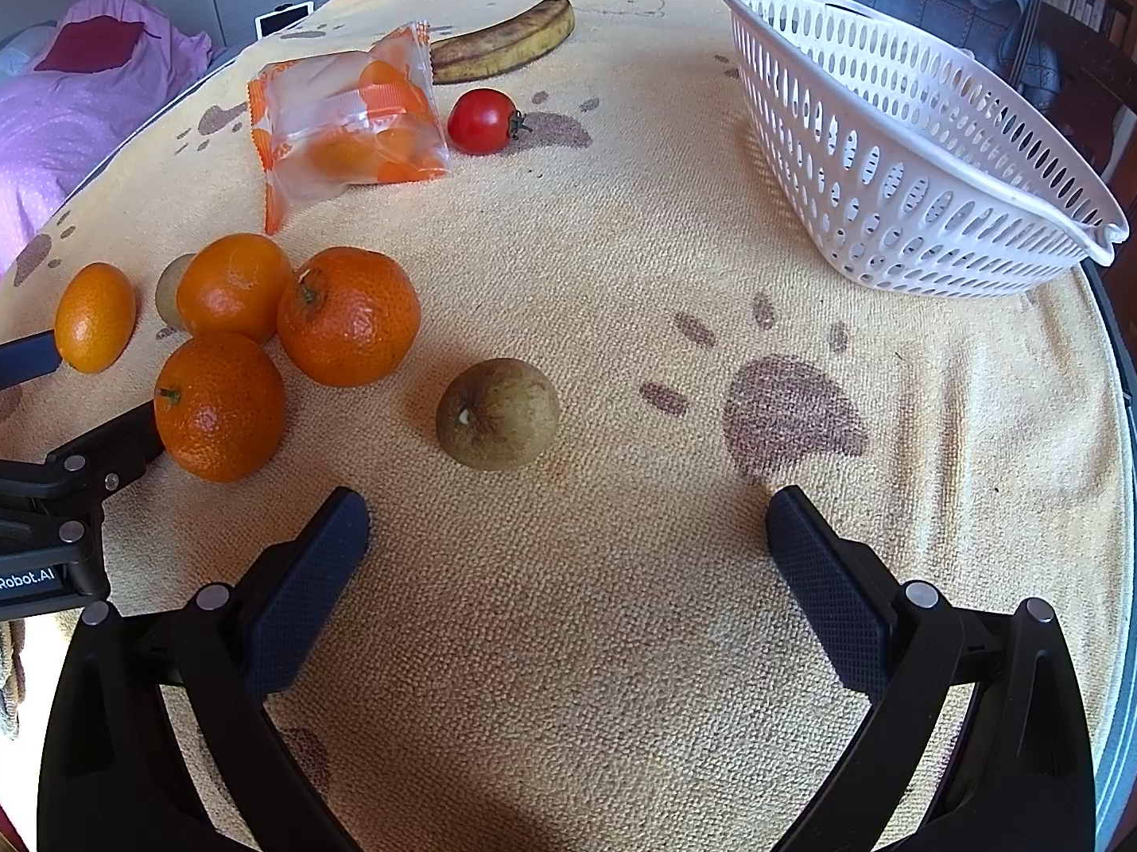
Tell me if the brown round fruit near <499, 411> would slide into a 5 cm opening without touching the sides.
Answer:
yep
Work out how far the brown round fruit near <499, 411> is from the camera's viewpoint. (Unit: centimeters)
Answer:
Looks like 10 cm.
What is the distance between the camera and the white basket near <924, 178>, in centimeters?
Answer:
Depth: 9 cm.
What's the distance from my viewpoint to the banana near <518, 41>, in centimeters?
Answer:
23 cm, roughly.
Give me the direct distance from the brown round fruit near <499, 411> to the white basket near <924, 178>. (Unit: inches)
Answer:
That's roughly 4 in.
